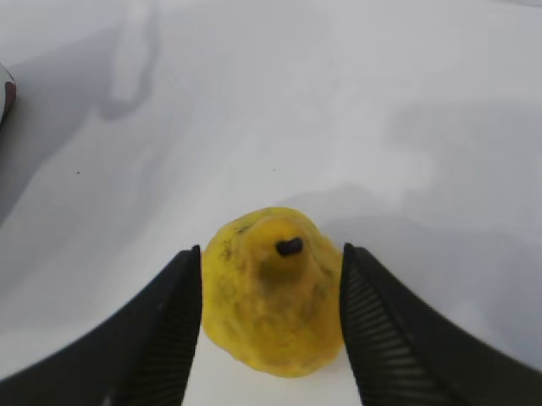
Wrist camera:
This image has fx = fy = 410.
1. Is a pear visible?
yes
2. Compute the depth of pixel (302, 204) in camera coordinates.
approximately 25.7 cm
